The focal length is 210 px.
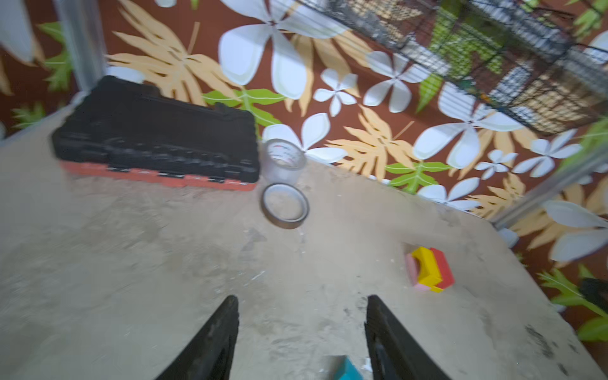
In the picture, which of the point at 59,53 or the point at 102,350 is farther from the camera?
the point at 59,53

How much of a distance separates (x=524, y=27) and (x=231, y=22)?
518 millimetres

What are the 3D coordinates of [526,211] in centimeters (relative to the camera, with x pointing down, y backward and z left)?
(7.3, -68.7, -72.2)

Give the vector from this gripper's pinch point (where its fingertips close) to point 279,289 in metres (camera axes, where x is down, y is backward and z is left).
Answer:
(0.083, -0.206, 0.032)

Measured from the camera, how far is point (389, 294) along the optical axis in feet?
1.196

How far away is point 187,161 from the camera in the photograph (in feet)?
1.038

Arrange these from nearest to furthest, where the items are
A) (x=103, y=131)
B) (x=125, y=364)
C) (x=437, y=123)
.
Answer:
(x=125, y=364)
(x=103, y=131)
(x=437, y=123)

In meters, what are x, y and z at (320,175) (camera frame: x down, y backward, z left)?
(-0.028, -0.518, -0.044)

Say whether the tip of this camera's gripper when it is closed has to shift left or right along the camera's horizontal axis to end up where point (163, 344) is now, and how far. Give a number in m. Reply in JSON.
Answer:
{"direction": "left", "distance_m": 0.142}

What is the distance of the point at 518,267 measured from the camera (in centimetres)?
58.7

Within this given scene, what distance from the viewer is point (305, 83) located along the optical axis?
471mm

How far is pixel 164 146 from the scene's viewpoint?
1.027 ft

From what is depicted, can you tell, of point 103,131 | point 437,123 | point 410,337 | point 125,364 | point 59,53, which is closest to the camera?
point 410,337

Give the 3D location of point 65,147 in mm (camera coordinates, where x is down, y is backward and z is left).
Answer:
(-47, -264, 295)

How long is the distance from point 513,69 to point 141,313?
71.2cm

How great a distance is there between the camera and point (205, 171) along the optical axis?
0.332 m

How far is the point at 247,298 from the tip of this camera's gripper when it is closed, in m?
0.213

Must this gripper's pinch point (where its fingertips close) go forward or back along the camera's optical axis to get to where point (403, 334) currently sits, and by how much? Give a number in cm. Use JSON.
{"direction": "back", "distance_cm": 2.4}

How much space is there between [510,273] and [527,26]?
528mm

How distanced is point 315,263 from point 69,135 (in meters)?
0.370

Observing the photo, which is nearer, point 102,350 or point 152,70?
point 102,350

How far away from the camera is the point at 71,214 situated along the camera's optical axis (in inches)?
10.37

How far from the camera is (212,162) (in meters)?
0.331

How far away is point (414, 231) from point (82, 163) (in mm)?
621

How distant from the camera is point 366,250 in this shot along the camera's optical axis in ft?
1.354

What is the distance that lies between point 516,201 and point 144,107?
3.410ft

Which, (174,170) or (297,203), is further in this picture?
(297,203)
